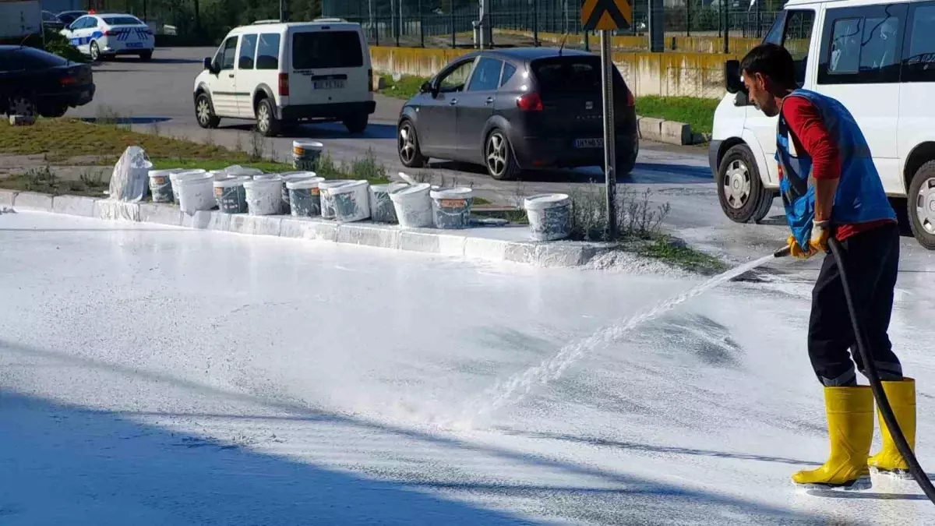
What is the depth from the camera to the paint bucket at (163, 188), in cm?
1396.9
